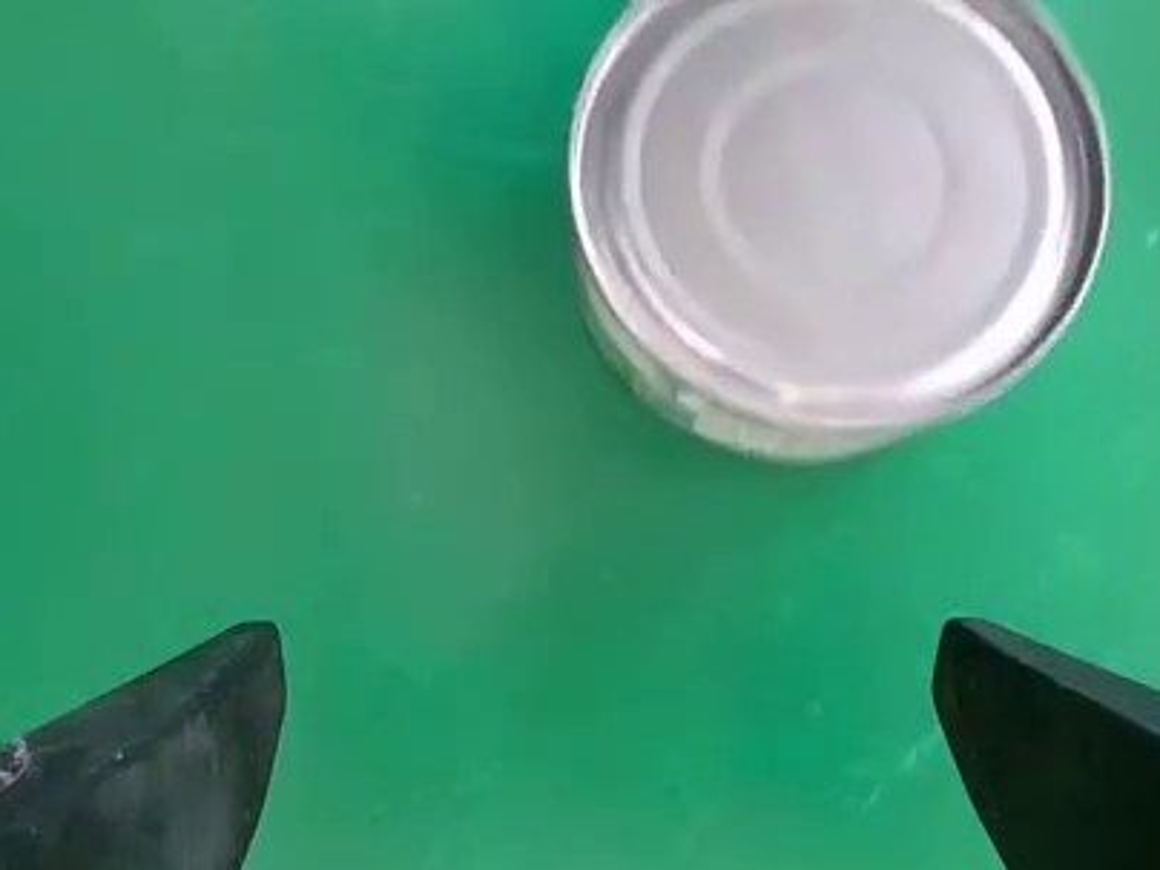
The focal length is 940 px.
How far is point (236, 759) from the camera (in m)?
0.091
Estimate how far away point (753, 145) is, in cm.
14.9
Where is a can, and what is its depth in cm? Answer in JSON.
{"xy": [836, 208], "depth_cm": 14.9}
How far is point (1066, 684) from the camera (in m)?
0.085
